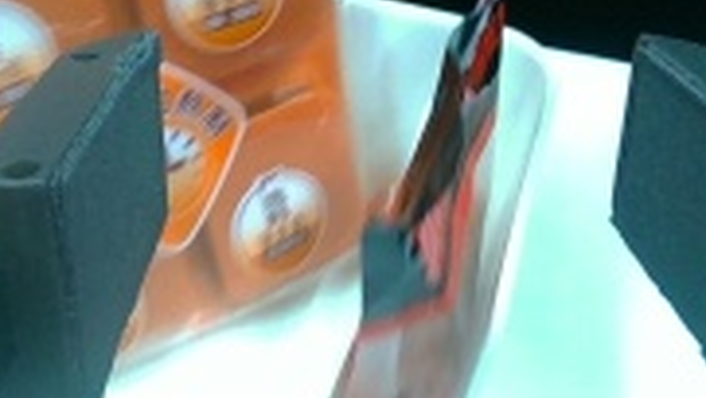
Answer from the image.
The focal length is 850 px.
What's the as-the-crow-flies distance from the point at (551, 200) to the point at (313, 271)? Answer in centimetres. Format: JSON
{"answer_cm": 11.6}
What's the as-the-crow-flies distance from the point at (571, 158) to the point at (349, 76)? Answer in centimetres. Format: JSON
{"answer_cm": 12.6}
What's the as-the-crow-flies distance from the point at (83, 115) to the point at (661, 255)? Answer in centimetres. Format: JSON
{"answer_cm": 6.7}
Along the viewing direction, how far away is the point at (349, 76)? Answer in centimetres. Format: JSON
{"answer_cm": 29.2}
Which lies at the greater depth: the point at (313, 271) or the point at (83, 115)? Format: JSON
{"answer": "point at (313, 271)"}
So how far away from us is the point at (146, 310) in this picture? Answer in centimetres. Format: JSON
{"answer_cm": 25.4}
